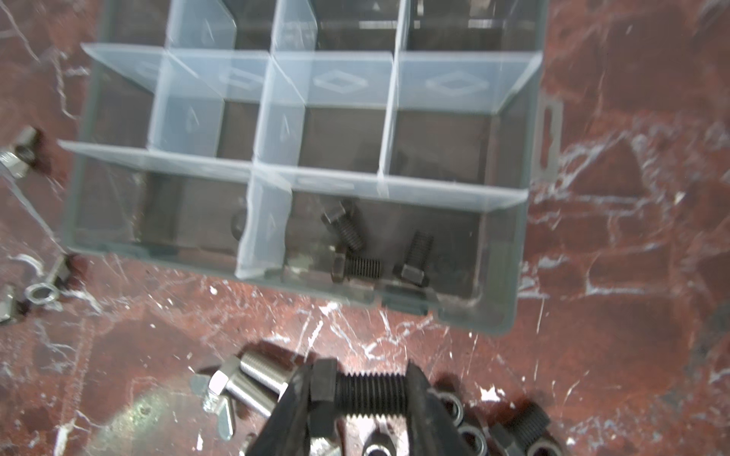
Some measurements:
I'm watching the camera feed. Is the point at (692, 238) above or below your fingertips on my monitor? The point at (692, 238) appears above the fingertips in the camera image.
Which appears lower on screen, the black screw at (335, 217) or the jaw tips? In the shot, the jaw tips appear lower than the black screw at (335, 217).
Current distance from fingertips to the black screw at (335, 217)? About 9.9 centimeters.
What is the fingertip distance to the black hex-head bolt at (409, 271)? Close to 8.0 centimeters.
